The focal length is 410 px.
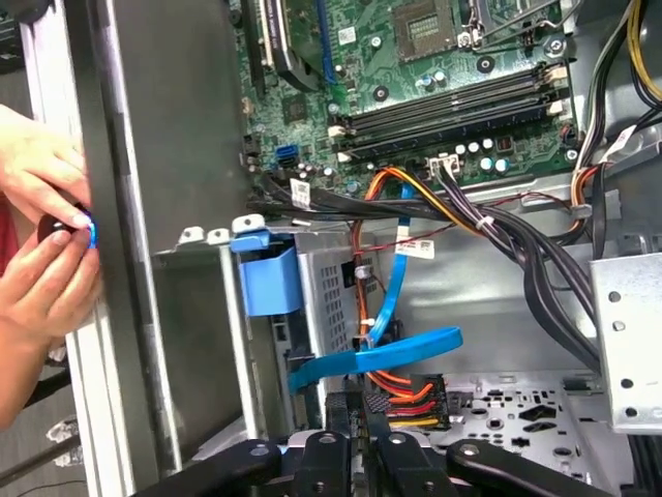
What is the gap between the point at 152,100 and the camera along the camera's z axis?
0.782ft

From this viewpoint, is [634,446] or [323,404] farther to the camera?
[323,404]

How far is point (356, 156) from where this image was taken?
305 mm

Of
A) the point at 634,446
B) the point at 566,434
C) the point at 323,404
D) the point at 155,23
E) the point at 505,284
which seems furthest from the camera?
the point at 505,284

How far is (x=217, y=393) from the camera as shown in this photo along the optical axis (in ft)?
0.88

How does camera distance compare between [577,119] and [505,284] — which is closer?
[577,119]

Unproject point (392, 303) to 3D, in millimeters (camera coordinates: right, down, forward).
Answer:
(41, 33, 266)

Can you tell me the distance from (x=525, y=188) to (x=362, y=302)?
0.14 meters

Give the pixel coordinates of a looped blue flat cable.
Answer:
[378, 357]

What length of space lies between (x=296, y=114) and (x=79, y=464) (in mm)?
1816

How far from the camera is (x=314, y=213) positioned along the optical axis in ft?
0.89

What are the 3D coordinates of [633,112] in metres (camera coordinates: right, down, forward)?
(0.196, -0.090, 0.261)

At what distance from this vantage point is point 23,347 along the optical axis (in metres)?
0.46

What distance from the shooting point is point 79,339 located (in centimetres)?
47.6

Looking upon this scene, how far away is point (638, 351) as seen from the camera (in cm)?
13.8

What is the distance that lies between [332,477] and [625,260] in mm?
120

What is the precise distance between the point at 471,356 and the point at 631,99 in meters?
0.20

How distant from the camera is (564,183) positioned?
27.7 centimetres
